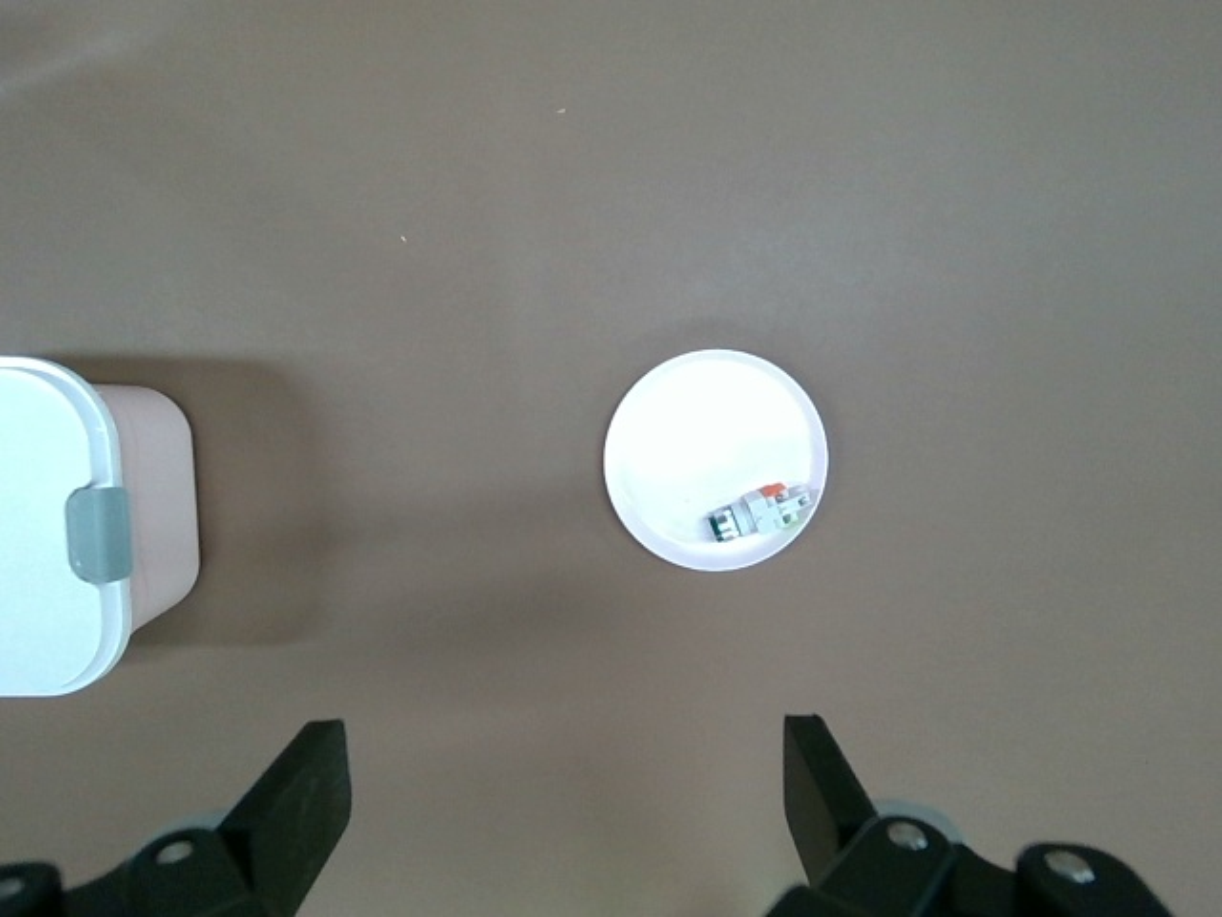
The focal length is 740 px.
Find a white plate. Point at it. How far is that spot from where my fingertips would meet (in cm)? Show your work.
Where the fingertips would meet: pixel (566, 730), depth ≈ 16.4 cm
White plate: pixel (715, 425), depth ≈ 62.4 cm
Forward = object depth - fingertip depth = 62.4 - 16.4 = 46.0 cm
Right of the fingertips ≈ 9.5 cm
Down from the fingertips ≈ -9.0 cm
Total distance = √(forward² + right² + down²) = √(46.0² + 9.5² + (-9.0)²) = 47.8 cm
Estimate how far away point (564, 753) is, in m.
0.669
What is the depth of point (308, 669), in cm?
67.1
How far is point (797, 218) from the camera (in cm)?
60.5
